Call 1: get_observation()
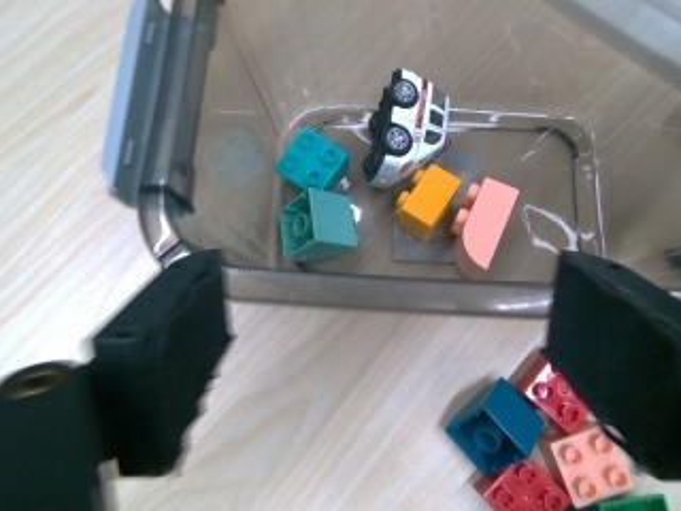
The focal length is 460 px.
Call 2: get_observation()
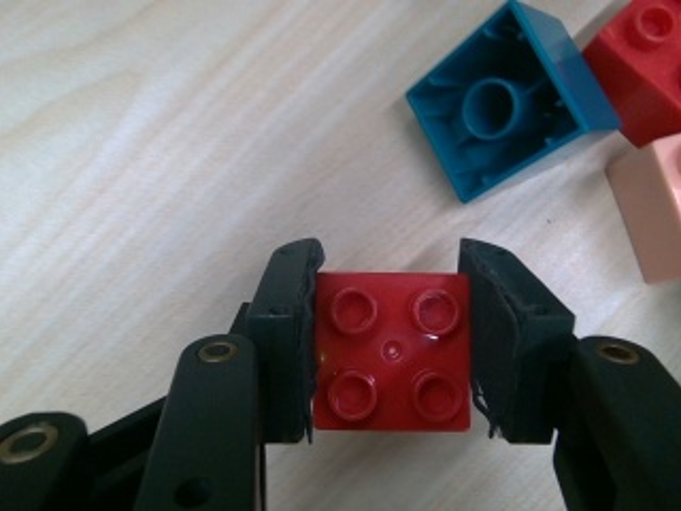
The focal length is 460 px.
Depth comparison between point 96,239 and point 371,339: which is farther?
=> Point 96,239.
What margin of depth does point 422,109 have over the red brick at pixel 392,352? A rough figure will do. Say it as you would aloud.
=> Three centimetres.
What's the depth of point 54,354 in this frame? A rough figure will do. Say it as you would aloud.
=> Twelve centimetres.
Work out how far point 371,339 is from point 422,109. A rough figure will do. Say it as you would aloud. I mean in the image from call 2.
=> Six centimetres.
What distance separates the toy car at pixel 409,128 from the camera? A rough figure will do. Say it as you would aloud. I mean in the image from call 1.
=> Twenty-five centimetres.
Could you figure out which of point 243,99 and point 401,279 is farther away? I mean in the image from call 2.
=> Point 243,99.
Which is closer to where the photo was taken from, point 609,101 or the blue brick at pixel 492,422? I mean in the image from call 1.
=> The blue brick at pixel 492,422.
